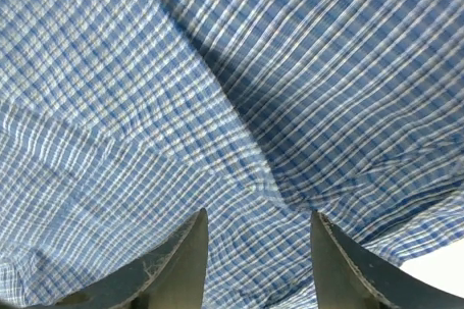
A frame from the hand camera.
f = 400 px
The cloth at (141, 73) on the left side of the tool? Yes
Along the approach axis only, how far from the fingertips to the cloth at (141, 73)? Approximately 9.0 cm
